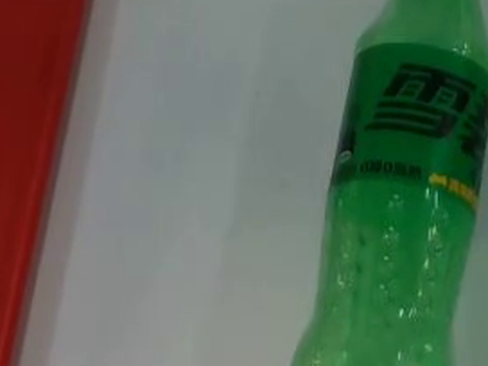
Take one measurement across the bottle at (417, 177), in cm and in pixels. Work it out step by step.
Actual span: about 5.8 cm
Endpoints: (334, 161), (478, 190)
Span in the image = sqrt((478 - 334)^2 + (190 - 161)^2) = 147 px
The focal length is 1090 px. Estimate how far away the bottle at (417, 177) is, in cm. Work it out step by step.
Distance from the camera = focal length * actual span / span in the image = 1090 * 5.8 / 147 = 43.0 cm
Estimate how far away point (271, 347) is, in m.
0.456
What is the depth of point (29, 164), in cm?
49.2
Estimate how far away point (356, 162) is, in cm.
42.4
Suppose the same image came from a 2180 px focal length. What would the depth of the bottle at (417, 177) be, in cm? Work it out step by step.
Distance from the camera = focal length * actual span / span in the image = 2180 * 5.8 / 147 = 86.0 cm
